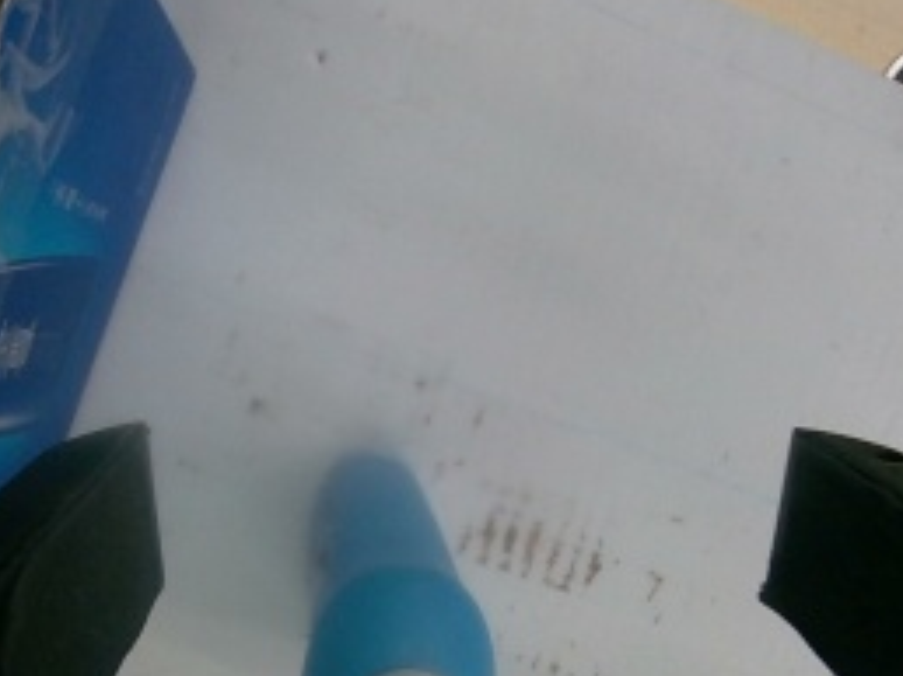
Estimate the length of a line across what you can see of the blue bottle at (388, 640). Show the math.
Physical size ≈ 4.8 cm
Endpoints: (314, 635), (492, 648)
Apparent size = √((492 − 314)² + (648 − 635)²) = 178 px
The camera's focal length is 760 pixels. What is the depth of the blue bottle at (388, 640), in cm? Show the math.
Depth = focal length × physical size / apparent size = 760 × 4.8 / 178 = 20.5 cm
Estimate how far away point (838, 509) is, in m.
0.09
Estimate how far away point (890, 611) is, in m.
0.08
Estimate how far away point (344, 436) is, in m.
0.35
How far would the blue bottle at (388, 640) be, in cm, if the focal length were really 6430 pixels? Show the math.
Depth = focal length × physical size / apparent size = 6430 × 4.8 / 178 = 173.4 cm
